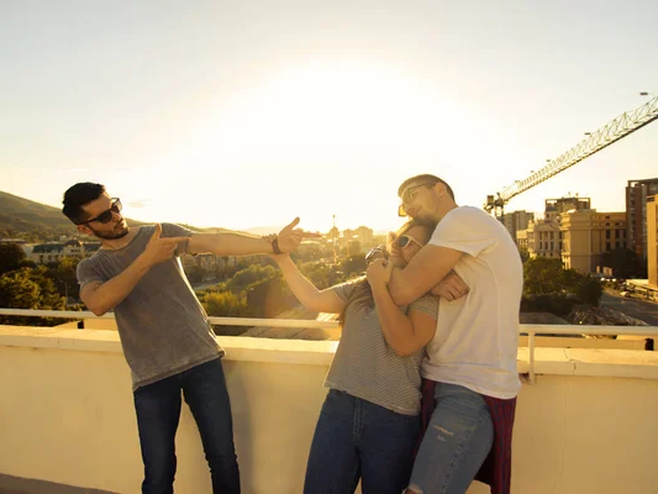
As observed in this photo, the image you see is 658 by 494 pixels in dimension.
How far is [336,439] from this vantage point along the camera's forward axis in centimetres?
186

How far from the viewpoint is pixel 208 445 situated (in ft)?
7.63

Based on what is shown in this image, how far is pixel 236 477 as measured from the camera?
238 centimetres

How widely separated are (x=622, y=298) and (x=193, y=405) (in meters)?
91.8

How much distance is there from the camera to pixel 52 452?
3.17 metres

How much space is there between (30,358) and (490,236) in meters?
3.19

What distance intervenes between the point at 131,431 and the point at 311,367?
1.36m

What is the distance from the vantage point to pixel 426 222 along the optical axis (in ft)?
6.39

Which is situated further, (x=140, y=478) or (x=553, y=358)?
(x=140, y=478)

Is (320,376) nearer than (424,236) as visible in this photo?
No

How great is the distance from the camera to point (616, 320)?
59.4 m

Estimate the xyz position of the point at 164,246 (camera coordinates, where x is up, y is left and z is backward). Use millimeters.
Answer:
(2, 754, -2105)

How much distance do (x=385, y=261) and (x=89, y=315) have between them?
6.09 ft

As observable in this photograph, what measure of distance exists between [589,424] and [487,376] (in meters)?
1.04

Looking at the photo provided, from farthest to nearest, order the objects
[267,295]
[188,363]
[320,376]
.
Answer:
[267,295] → [320,376] → [188,363]

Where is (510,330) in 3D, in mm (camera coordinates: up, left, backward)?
(-307, -668, -1728)

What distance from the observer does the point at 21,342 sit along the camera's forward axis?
318cm

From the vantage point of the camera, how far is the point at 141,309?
2242 millimetres

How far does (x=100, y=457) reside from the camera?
10.1 ft

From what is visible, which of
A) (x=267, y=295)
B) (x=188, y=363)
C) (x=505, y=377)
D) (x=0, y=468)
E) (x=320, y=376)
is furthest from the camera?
(x=267, y=295)

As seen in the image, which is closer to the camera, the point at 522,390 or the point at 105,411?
the point at 522,390

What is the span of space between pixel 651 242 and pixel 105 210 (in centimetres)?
9598

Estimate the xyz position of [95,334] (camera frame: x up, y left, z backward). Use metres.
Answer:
(-0.60, 1.61, -3.14)
